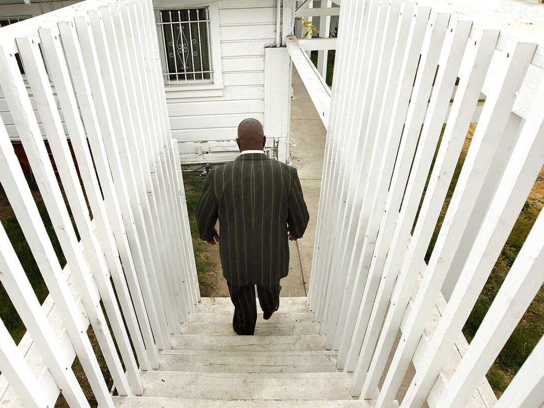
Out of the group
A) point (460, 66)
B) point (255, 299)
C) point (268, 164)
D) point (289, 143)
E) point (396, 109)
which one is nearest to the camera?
point (460, 66)

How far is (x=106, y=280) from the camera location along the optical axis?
1.53m

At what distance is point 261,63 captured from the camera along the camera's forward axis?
18.2ft

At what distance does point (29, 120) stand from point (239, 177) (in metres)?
1.38

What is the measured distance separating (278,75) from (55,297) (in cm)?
498

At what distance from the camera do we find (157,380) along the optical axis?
212 cm

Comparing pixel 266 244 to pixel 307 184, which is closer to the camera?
pixel 266 244

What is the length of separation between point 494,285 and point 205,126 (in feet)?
14.6

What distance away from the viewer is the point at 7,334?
3.22 ft

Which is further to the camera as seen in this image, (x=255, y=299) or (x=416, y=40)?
(x=255, y=299)

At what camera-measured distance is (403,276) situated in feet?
4.75

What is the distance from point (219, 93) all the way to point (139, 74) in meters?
3.91

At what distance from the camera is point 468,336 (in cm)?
347

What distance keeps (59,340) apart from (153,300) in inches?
36.8

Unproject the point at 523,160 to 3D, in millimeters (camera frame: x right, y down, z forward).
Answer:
(549, -96, 860)

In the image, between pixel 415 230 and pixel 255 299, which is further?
pixel 255 299

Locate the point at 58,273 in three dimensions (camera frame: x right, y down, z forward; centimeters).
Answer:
(-71, 23, 121)

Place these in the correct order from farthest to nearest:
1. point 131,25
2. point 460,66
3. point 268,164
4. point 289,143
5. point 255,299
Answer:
point 289,143
point 255,299
point 268,164
point 131,25
point 460,66

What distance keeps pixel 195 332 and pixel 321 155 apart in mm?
4599

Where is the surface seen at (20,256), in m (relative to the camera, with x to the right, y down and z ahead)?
(-3.06, 0.64, 4.38)

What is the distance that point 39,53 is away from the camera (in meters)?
1.09

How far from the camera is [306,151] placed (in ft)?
23.2

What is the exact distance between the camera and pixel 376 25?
159 cm
